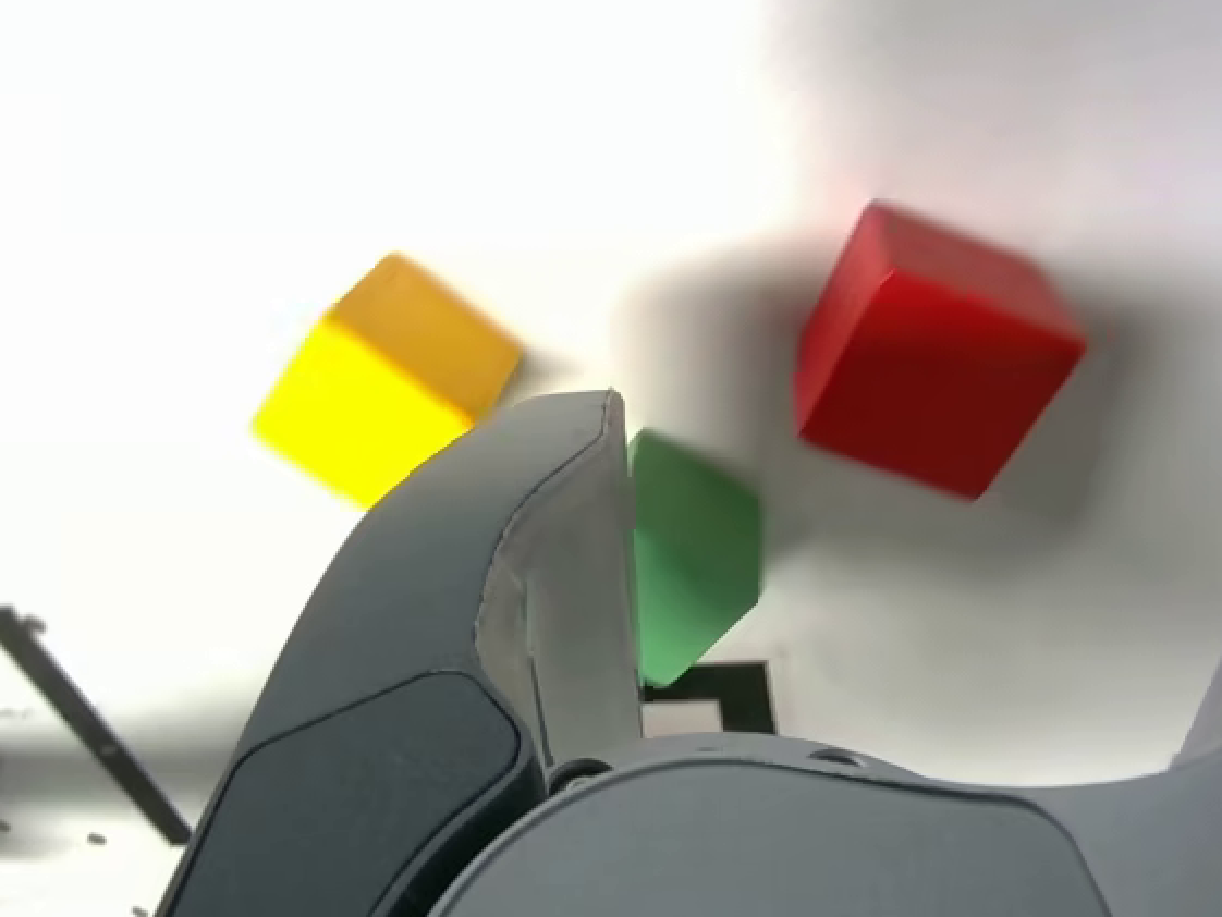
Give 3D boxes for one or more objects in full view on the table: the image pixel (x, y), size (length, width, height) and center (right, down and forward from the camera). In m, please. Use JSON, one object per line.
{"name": "red cube", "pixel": [929, 353], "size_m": [0.042, 0.040, 0.039], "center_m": [0.064, -0.025, 0.178]}
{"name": "yellow cube", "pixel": [401, 367], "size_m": [0.039, 0.039, 0.040], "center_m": [-0.051, -0.019, 0.203]}

